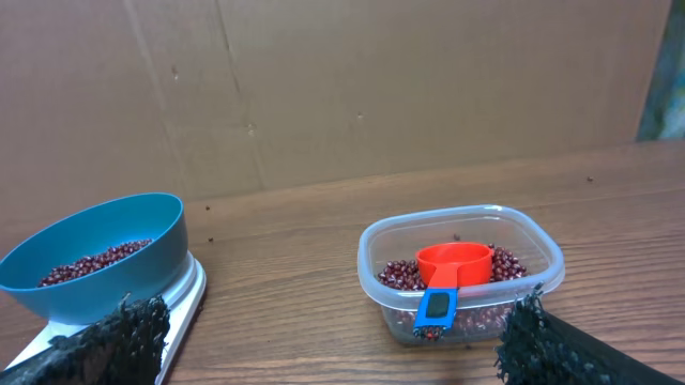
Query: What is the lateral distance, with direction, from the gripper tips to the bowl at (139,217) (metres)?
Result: 0.249 to the left
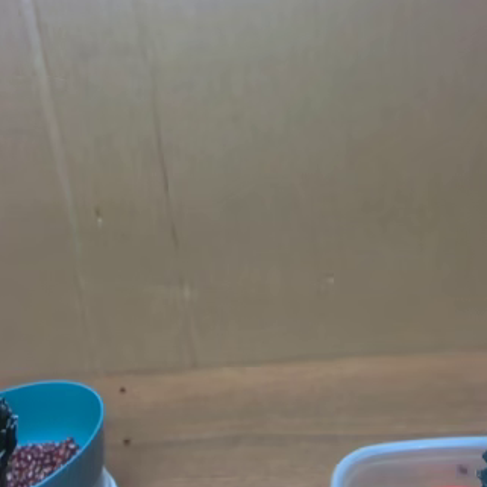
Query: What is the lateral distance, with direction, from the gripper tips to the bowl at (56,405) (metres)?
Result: 0.193 to the left
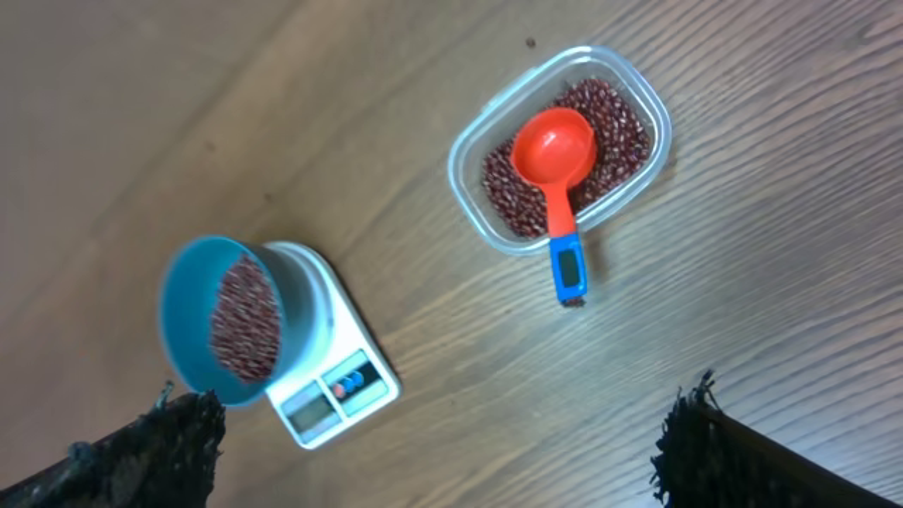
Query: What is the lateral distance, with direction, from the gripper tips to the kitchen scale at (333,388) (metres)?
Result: 0.125 to the left
